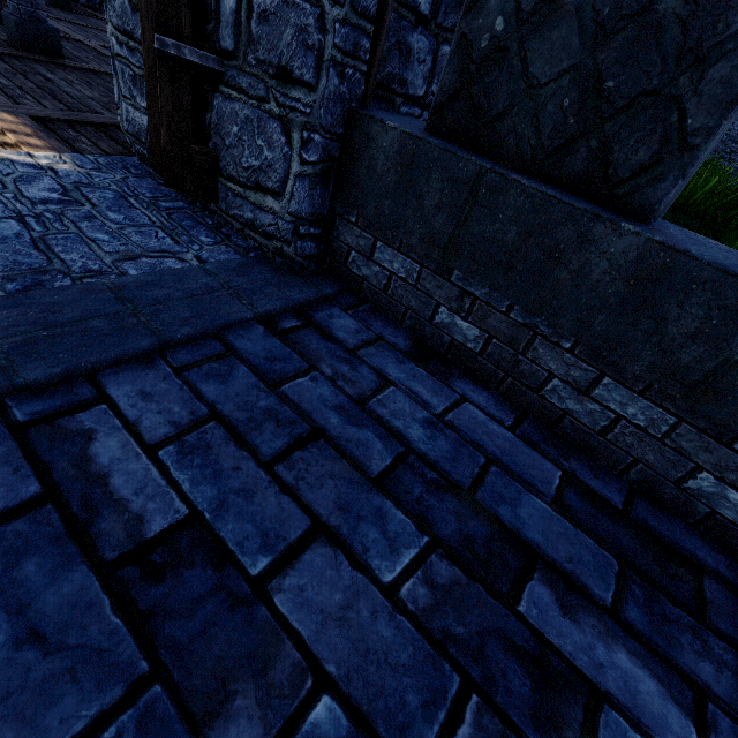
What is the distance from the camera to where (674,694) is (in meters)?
1.21

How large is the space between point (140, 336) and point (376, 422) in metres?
1.17

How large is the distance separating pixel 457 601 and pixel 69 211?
3.08m

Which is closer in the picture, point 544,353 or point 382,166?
point 544,353

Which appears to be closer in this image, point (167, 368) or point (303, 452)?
point (303, 452)

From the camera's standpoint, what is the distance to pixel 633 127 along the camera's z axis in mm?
1652

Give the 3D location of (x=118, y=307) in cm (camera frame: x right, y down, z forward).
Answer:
(-123, -30, 181)

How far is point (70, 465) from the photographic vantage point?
1.24m

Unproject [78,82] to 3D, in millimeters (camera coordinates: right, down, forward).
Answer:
(-3994, -3947, 5082)

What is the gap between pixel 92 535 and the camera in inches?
43.7

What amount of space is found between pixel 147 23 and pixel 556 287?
3232 millimetres

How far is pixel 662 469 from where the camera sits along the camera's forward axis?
5.97ft

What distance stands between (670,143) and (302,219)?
193 cm

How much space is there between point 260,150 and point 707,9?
2.18 m

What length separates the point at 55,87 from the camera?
181 inches

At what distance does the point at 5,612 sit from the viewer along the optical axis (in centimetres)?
91

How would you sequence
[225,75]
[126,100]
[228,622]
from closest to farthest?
[228,622] < [225,75] < [126,100]

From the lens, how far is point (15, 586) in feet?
3.14

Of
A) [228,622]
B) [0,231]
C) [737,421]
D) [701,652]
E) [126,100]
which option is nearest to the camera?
[228,622]

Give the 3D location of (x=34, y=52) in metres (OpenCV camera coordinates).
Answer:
(-5.10, -4.82, 5.61)

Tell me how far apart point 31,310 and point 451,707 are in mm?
2187

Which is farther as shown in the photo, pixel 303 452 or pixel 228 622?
pixel 303 452

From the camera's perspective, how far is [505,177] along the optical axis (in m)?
1.79
